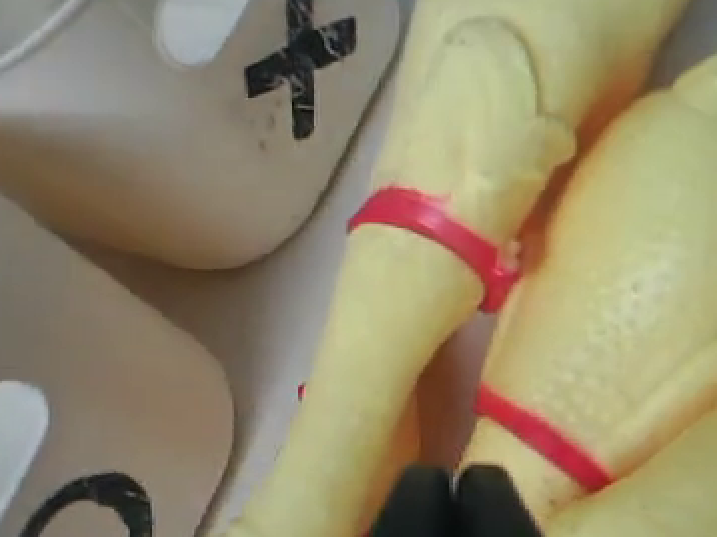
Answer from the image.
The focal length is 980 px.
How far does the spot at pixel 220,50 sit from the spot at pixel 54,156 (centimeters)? It's about 6.2 cm.
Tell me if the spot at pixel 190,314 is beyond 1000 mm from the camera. no
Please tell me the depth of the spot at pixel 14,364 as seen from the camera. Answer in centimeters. That's 26.9 cm.
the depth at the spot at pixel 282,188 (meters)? About 0.375 m from the camera.
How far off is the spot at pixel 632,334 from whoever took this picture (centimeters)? I'd say 25.3 cm.
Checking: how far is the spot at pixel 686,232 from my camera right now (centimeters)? 24.8 cm, roughly.
